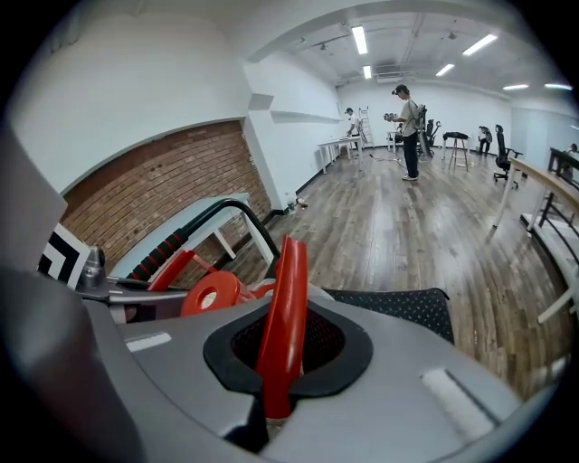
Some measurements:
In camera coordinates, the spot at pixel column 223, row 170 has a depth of 131 centimetres.
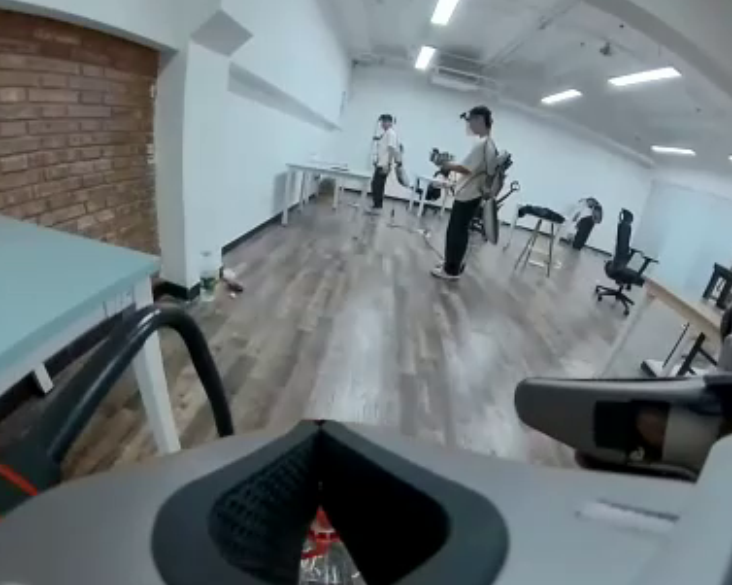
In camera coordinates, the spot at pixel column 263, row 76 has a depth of 186 centimetres.
